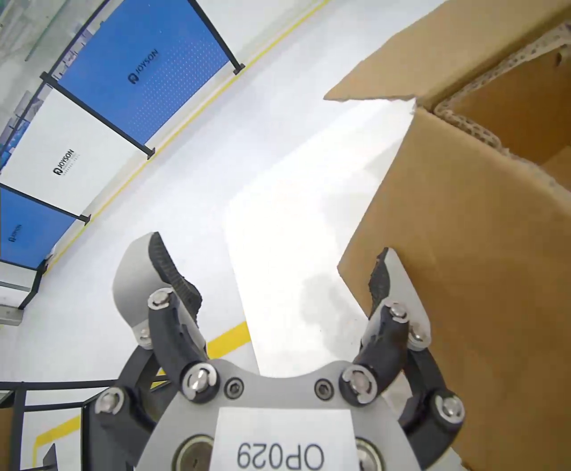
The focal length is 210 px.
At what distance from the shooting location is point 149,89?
2.096 meters

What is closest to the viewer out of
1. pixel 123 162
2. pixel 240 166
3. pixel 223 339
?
pixel 223 339

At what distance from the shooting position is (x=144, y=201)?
2157 millimetres

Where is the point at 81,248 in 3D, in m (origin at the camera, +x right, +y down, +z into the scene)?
(-2.448, 0.097, 2.562)

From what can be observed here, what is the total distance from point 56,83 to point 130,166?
1012 millimetres

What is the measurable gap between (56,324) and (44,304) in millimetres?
699

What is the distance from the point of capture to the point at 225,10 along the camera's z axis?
1827mm

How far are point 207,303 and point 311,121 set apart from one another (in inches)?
52.65

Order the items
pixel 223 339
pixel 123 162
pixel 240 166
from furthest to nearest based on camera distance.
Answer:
pixel 123 162 > pixel 240 166 > pixel 223 339

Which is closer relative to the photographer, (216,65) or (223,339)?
(223,339)

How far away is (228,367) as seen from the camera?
68 millimetres

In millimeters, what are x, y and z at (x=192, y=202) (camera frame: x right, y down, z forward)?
(-692, -314, 1736)

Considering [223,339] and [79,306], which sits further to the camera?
[79,306]

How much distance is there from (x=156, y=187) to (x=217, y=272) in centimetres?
137.4

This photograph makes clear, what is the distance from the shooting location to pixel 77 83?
6.074 ft

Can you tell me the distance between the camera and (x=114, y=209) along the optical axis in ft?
8.101

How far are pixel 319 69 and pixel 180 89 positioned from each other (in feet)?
5.009

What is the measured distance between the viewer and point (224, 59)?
2.113m

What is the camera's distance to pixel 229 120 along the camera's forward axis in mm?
1900

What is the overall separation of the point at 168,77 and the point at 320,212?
266.9 cm

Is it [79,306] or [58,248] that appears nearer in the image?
[79,306]

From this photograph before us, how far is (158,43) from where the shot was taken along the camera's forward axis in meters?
1.854

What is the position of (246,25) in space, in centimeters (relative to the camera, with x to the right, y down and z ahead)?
(-30.1, -209.4, 196.0)
